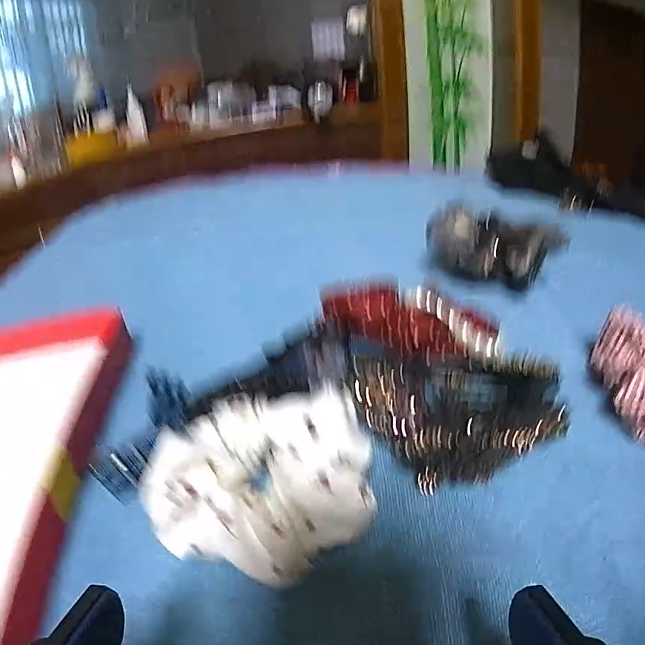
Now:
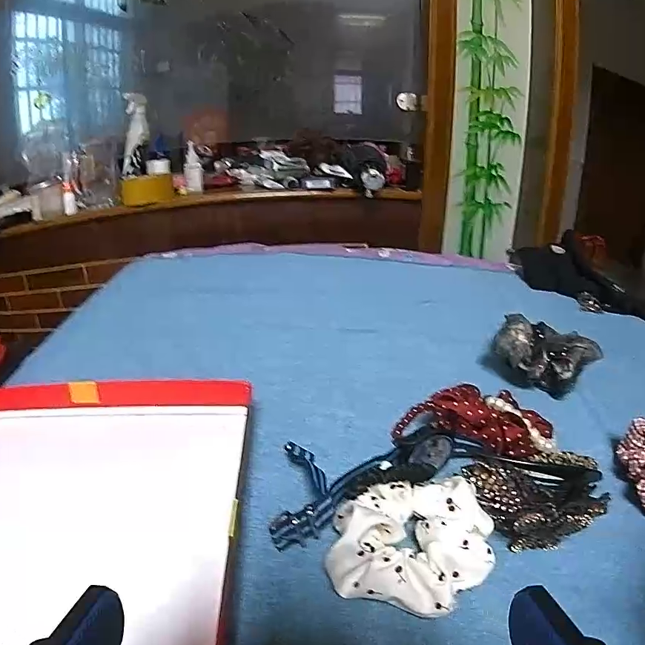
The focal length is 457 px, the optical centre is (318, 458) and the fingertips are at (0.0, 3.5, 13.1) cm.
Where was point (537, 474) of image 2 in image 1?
[462, 384]
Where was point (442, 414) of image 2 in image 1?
[334, 314]
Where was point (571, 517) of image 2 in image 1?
[509, 441]
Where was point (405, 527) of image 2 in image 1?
[256, 461]
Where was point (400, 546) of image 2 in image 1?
[236, 488]
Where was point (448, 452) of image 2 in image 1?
[341, 362]
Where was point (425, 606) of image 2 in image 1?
[263, 571]
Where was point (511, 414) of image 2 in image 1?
[427, 309]
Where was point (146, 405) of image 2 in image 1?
[23, 353]
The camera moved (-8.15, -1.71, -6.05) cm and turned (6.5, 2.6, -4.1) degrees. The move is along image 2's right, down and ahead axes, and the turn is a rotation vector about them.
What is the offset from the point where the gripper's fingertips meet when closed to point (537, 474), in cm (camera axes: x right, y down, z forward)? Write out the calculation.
In image 1: (462, 384)
Lens distortion: too large to triangulate
Estimated depth: about 24.8 cm
Right of the camera: about 13.0 cm
Down from the camera: about 0.9 cm
Offset = (right, down, depth) - fingertips = (13.0, 0.9, 24.8) - (0.0, 3.5, 13.1) = (13.0, -2.6, 11.7) cm
Would the fingertips close on that exact spot? no
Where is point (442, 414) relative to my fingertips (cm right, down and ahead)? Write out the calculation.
In image 1: (334, 314)
Lens distortion: small
With the camera's turn undone = (334, 314) rotated by (-6.5, -2.6, 4.1) degrees = (321, 370)
Parallax in x = 321 - 442 = -121 px
Pixels from centre = 321 - 318 = 3 px
Depth = (focal length * move right - pixels from centre * move ahead) / parallax = (457 * (-8.15) - 3 * (-6.05)) / (-121) = (-3724.55 - (-18.15)) / (-121) = -3706.4 / (-121) = 30.6 cm
Right of the camera: about 8.6 cm
Down from the camera: about -3.1 cm
Offset = (right, down, depth) - fingertips = (8.6, -3.1, 30.6) - (0.0, 3.5, 13.1) = (8.6, -6.6, 17.5) cm
Would the fingertips close on that exact spot? no
